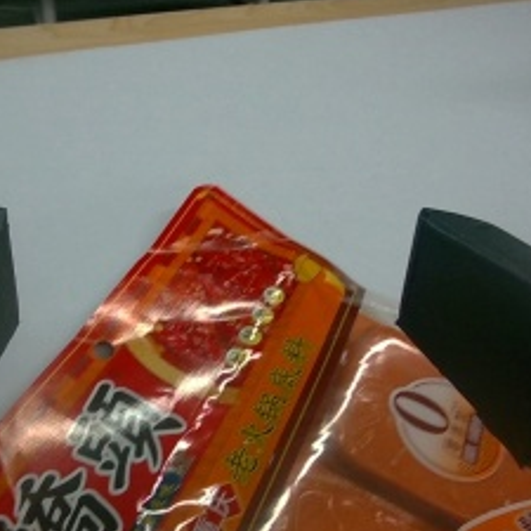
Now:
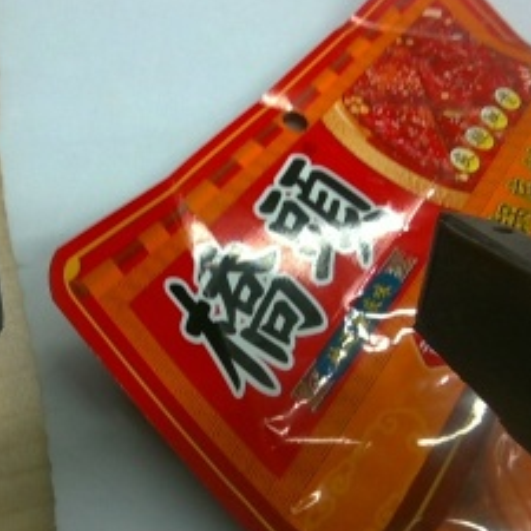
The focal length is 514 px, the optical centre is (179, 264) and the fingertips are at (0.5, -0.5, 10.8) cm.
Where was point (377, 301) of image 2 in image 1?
[162, 499]
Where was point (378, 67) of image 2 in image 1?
[172, 287]
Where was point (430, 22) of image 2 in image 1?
[214, 239]
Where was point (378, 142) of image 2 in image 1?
[169, 356]
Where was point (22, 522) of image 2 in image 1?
out of view
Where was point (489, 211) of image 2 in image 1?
[253, 401]
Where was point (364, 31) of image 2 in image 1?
[160, 258]
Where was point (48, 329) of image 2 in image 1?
out of view
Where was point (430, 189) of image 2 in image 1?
[208, 390]
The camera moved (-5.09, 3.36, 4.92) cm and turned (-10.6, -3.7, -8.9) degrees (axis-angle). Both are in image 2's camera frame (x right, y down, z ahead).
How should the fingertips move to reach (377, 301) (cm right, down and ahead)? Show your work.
Match in image 1: (162, 499)
Lens distortion: small
Corrected for the turn = (162, 499) rotated by (10.6, 3.7, 8.9) degrees = (168, 389)
Parallax in x = 168 - 377 = -209 px
Pixels from centre = 168 - 179 = -11 px
Depth = (focal length * move right - pixels from centre * move ahead) / parallax = (514 * (-5.09) - (-11) * 4.92) / (-209) = (-2616.26 - (-54.12)) / (-209) = -2562.14 / (-209) = 12.3 cm
Right of the camera = (x - centre x) * depth / focal length = (377 - 179) * 12.3 / 514 = 4.7 cm
Down from the camera = (y - centre y) * depth / focal length = (301 - 264) * 12.3 / 514 = 0.9 cm
Offset = (right, down, depth) - fingertips = (4.7, 0.9, 12.3) - (0.5, -0.5, 10.8) = (4.2, 1.4, 1.5) cm
Would the fingertips close on that exact spot? maybe
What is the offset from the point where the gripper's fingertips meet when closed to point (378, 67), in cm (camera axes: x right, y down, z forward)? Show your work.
Match in image 1: (172, 287)
Lens distortion: small
Corrected for the turn = (172, 287) rotated by (10.6, 3.7, 8.9) degrees = (209, 193)
Parallax in x = 209 - 378 = -169 px
Pixels from centre = 209 - 179 = 30 px
Depth = (focal length * move right - pixels from centre * move ahead) / parallax = (514 * (-5.09) - 30 * 4.92) / (-169) = (-2616.26 - 147.6) / (-169) = -2763.86 / (-169) = 16.4 cm
Right of the camera = (x - centre x) * depth / focal length = (378 - 179) * 16.4 / 514 = 6.3 cm
Down from the camera = (y - centre y) * depth / focal length = (67 - 264) * 16.4 / 514 = -6.3 cm
Offset = (right, down, depth) - fingertips = (6.3, -6.3, 16.4) - (0.5, -0.5, 10.8) = (5.8, -5.8, 5.6) cm
Would the fingertips close on that exact spot? no
